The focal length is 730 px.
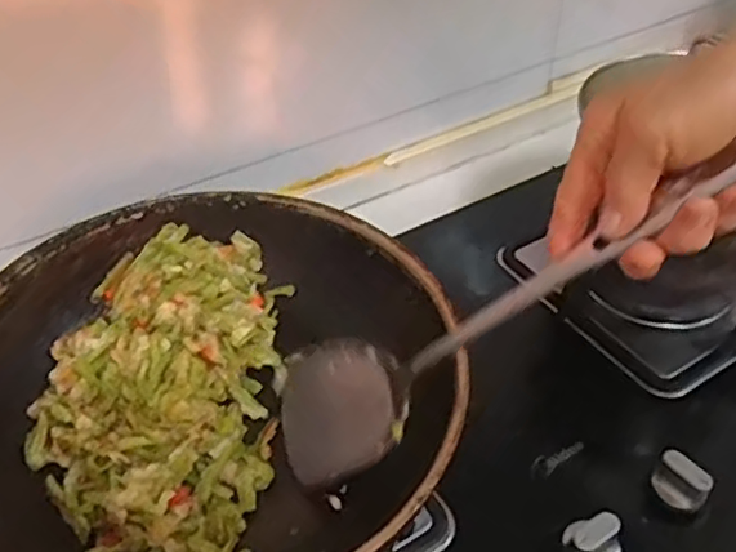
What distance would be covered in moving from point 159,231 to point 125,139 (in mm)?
156

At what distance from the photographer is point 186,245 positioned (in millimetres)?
577

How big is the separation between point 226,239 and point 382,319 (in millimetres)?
145

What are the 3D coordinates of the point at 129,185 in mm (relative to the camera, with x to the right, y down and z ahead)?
(-230, -88, 708)

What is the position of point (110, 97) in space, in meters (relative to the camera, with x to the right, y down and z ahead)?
(-0.230, -0.160, 0.657)

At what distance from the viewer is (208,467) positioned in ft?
1.583

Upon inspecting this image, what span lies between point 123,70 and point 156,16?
5.9 cm

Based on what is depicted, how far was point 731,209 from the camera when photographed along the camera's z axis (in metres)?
0.313

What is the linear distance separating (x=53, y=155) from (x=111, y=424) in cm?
29.6

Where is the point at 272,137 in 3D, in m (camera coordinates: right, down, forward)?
(-0.095, -0.138, 0.728)

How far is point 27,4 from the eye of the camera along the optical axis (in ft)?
1.928

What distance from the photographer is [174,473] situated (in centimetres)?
46.2

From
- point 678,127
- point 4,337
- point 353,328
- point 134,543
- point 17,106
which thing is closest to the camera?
point 678,127

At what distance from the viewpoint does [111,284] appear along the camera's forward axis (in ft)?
1.863

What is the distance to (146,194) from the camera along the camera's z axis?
2.354 feet

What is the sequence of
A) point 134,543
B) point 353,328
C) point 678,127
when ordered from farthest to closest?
point 353,328 → point 134,543 → point 678,127

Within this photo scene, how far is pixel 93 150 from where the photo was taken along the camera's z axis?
2.233 ft

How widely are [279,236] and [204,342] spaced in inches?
4.26

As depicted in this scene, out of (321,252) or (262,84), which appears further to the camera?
(262,84)

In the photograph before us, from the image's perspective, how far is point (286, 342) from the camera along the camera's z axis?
1.967 feet

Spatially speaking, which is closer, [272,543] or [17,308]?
[272,543]

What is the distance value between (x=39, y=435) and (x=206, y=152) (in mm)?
327

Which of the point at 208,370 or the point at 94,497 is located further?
the point at 208,370
